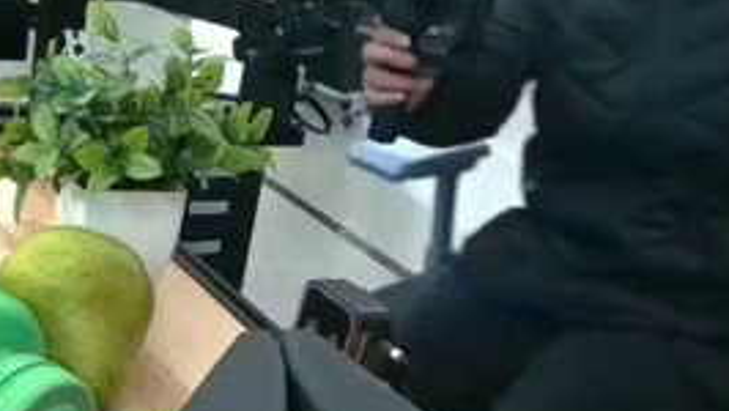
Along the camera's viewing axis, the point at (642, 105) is 0.916 meters out.
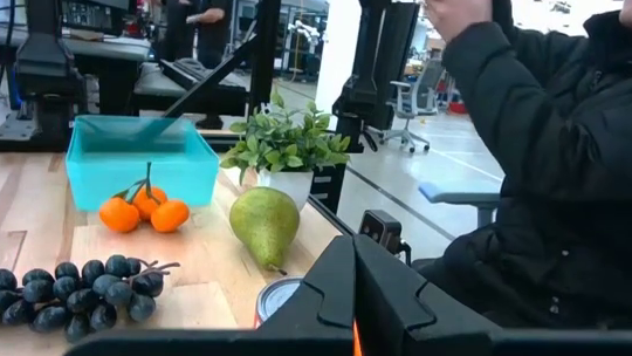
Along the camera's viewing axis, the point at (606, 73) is 0.518 meters out.
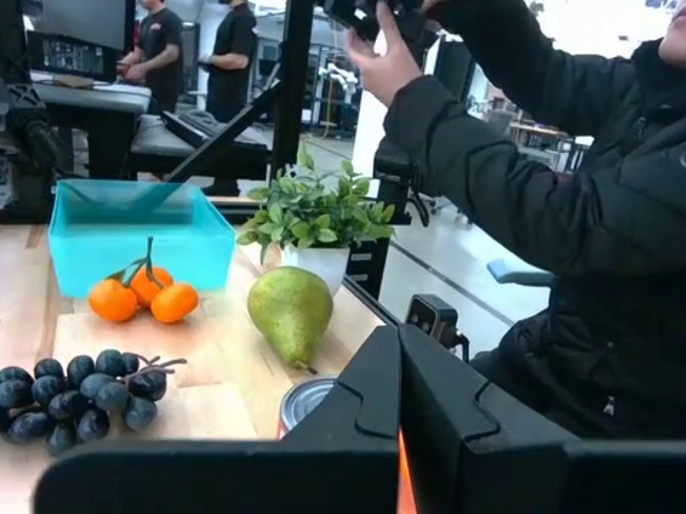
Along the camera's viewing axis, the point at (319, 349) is 0.446 meters out.
